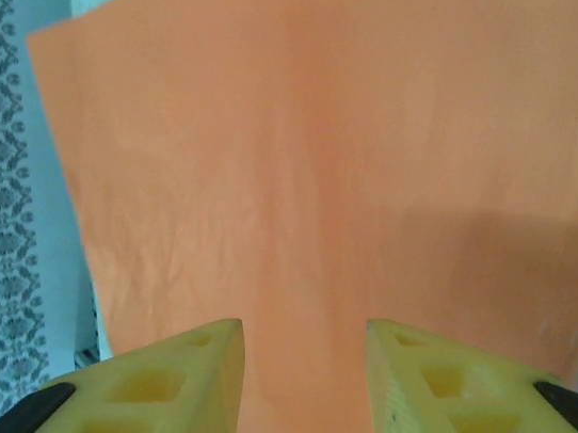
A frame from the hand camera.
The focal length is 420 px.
- the orange paper @ <336, 124> fingertip range (centimetres): 13.7
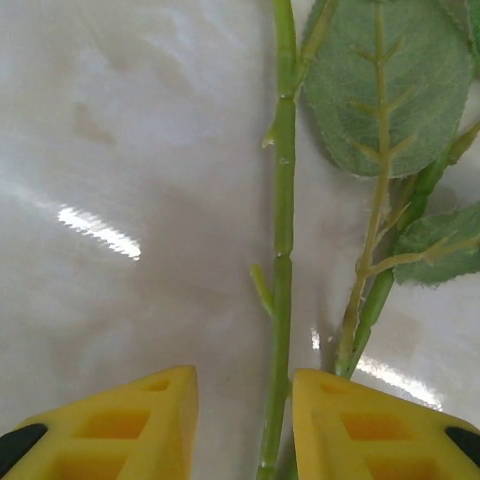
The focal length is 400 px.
- the knobbly green rose stem @ <292, 67> fingertip range (centimetres): 7.8
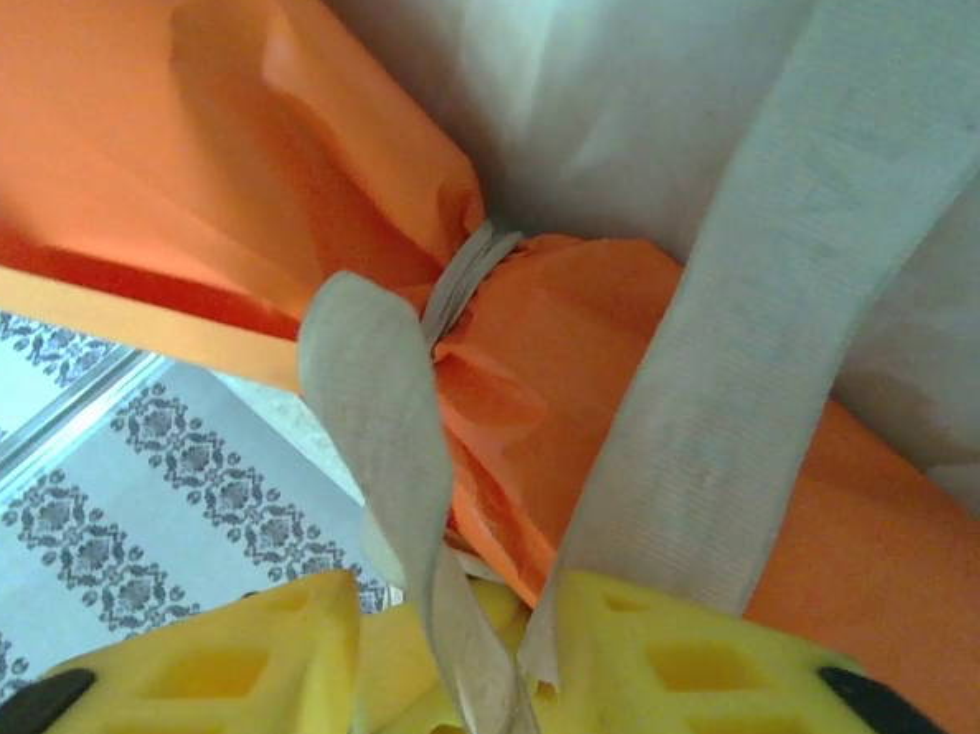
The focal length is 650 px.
- the orange paper @ <164, 131> fingertip range (centimetres): 7.5
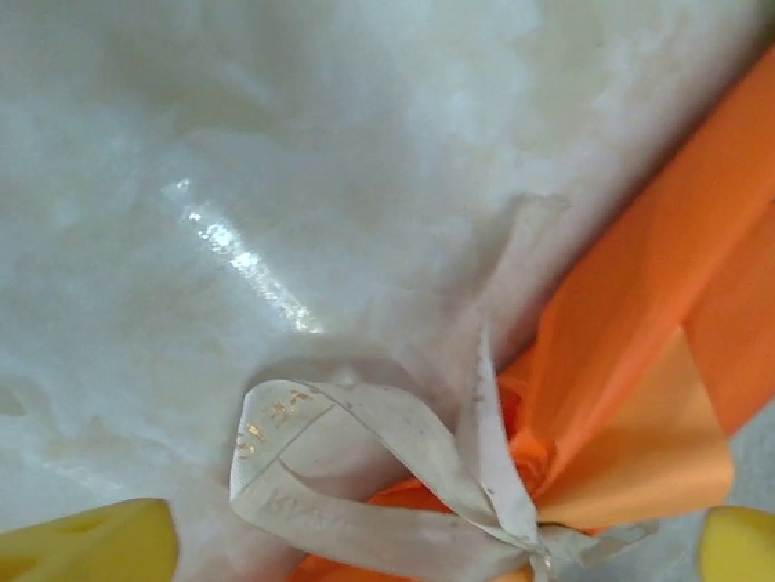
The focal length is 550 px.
- the looped ribbon @ <286, 494> fingertip range (centimetres): 12.7
